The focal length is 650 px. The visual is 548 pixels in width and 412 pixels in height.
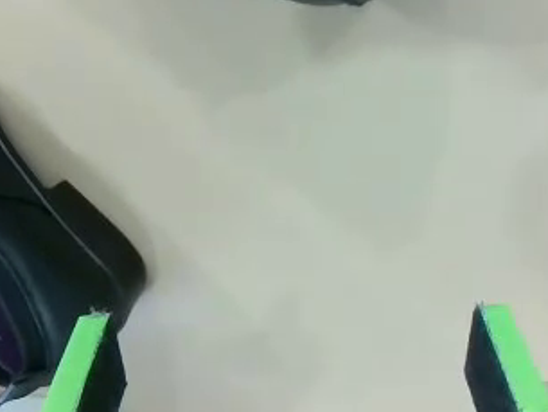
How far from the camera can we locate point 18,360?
29.3cm

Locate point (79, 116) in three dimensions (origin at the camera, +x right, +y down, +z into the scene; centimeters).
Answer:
(-9.9, -4.4, 32.0)

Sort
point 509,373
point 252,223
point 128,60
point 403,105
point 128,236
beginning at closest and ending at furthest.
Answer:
1. point 509,373
2. point 403,105
3. point 128,60
4. point 252,223
5. point 128,236

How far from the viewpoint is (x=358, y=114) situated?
279mm

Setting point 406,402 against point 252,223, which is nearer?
point 252,223

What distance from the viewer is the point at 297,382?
0.362 meters

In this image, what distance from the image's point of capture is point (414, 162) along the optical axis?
0.282 meters

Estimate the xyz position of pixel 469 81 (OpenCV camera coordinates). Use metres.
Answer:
(0.081, -0.050, 0.259)

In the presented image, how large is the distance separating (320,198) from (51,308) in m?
0.134

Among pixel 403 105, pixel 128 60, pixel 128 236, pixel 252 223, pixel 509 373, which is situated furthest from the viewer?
pixel 128 236

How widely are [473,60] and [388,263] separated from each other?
4.18 inches

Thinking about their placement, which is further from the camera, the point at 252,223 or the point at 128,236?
the point at 128,236

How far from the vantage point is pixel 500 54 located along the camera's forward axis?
25.0 centimetres

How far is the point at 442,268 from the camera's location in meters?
0.303

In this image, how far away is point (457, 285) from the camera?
30.5 centimetres

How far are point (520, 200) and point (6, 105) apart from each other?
264mm

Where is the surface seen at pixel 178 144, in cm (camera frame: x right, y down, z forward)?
(-4.6, -2.9, 31.1)

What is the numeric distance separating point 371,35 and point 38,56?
0.550 ft

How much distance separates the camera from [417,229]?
0.296 meters

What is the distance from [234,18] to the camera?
274 millimetres

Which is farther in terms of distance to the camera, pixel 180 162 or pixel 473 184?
pixel 180 162

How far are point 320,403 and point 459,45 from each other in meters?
0.216

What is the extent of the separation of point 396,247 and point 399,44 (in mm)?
97
